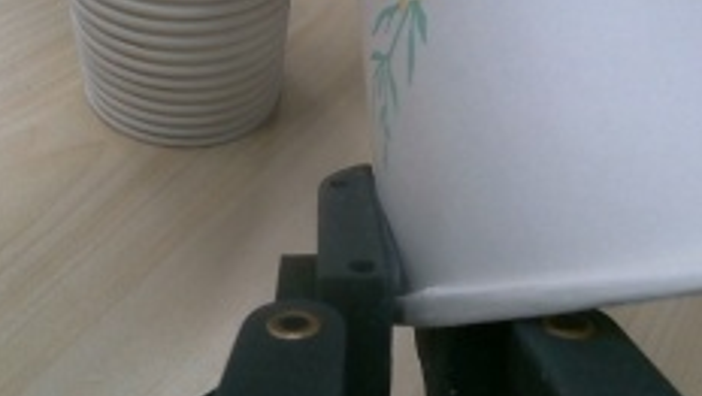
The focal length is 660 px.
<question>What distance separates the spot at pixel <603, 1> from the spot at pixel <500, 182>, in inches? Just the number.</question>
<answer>0.9</answer>
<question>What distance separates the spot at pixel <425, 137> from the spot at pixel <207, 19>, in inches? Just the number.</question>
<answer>4.8</answer>
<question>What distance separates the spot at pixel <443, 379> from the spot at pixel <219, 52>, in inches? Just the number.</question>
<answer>5.7</answer>
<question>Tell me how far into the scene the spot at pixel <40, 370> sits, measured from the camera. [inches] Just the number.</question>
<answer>6.7</answer>
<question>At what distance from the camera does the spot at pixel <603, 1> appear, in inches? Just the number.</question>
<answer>3.0</answer>
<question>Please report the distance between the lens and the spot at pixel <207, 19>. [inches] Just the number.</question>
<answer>7.5</answer>
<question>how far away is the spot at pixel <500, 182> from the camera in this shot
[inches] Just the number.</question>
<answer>3.1</answer>
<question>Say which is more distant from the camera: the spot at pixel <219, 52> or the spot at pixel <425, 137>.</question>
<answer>spot at pixel <219, 52></answer>
